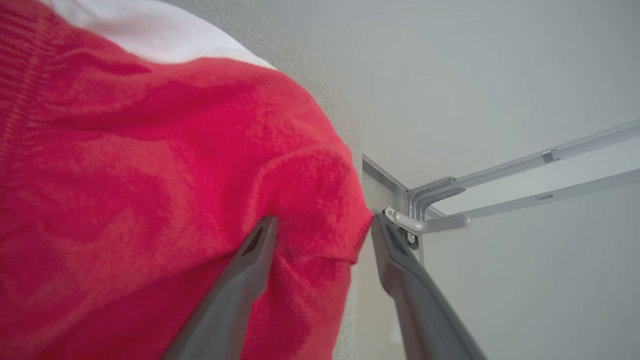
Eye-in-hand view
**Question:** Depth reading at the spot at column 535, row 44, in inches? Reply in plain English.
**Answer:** The range from the camera to the spot at column 535, row 44 is 16 inches.

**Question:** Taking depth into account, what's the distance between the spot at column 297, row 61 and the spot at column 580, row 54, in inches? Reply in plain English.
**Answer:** The Euclidean distance from the spot at column 297, row 61 to the spot at column 580, row 54 measures 21 inches.

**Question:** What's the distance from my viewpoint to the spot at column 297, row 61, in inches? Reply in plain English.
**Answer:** The spot at column 297, row 61 has a depth from the camera of 8 inches.

